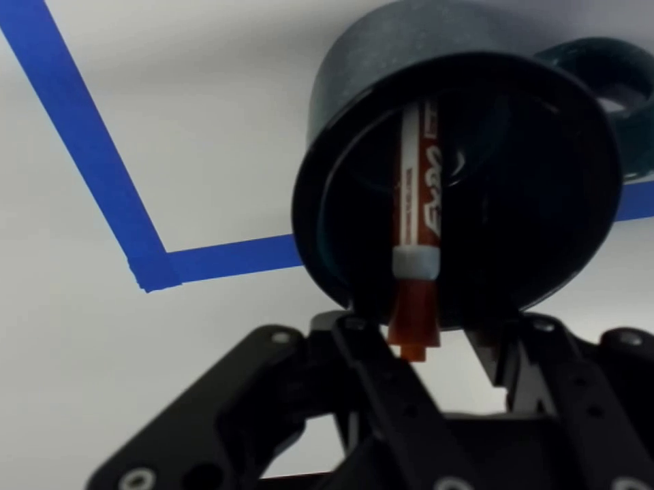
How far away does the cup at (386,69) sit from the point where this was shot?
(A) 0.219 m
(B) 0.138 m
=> B
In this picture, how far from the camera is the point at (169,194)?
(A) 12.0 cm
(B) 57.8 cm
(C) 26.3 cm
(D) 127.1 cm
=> C
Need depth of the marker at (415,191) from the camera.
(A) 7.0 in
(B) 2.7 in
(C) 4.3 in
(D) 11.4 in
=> A
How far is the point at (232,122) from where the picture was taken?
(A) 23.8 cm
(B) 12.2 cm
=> A
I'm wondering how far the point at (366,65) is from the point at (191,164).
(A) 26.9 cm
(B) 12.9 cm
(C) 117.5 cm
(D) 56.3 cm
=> B
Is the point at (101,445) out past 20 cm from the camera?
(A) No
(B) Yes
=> B
